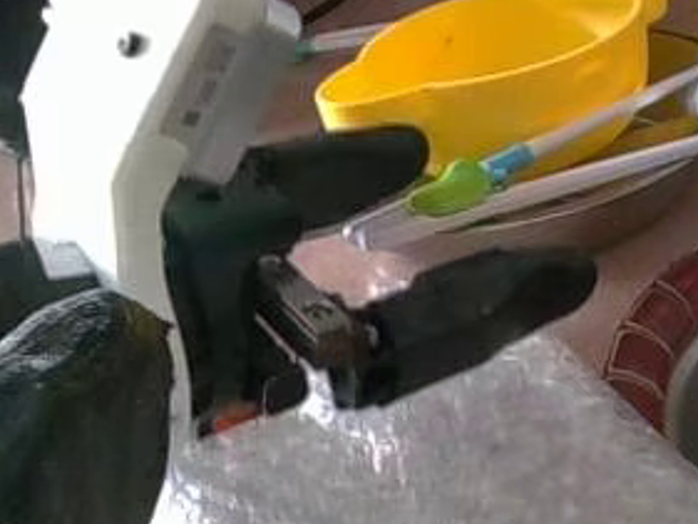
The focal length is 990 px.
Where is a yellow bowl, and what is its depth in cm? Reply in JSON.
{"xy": [463, 45], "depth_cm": 41.5}
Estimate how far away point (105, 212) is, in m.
0.201
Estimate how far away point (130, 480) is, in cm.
8.7
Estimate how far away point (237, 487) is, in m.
0.243
